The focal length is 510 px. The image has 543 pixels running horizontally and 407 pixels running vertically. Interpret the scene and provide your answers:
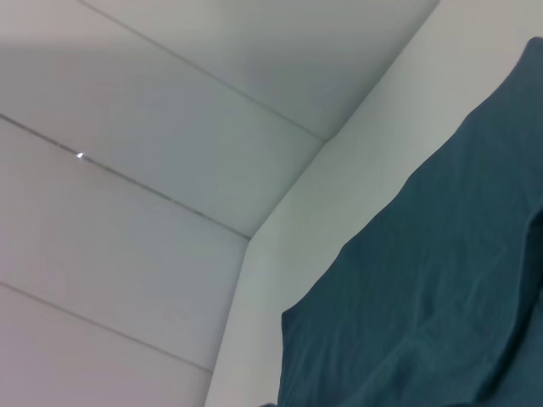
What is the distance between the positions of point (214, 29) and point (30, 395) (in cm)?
74.3

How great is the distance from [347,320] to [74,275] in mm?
685

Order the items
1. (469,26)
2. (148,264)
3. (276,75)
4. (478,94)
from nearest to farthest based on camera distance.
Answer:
(478,94) → (469,26) → (276,75) → (148,264)

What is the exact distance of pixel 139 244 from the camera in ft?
3.947

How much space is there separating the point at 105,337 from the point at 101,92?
514 millimetres

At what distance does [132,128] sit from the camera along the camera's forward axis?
45.84 inches

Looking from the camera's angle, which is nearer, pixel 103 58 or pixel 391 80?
pixel 391 80

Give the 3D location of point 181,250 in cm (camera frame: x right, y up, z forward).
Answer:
(-23.0, -10.9, 124.9)

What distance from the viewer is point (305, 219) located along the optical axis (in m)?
1.005

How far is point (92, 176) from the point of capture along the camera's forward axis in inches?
48.91

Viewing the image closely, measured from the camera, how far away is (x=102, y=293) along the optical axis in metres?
1.095

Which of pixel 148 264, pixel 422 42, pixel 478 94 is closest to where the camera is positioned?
pixel 478 94

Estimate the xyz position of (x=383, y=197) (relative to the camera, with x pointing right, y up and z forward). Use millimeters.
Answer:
(147, 11, 707)

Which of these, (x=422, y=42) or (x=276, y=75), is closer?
(x=422, y=42)

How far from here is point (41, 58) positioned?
3.530 ft

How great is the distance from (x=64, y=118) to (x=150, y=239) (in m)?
0.336

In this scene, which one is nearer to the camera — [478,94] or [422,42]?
[478,94]

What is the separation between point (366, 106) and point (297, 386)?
21.43 inches

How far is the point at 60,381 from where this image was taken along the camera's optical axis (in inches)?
37.84

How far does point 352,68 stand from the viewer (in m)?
0.979

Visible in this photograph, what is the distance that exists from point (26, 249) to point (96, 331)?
228 mm

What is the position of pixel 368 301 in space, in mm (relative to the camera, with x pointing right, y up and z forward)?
(109, -113, 608)

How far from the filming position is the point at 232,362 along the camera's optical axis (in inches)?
39.39
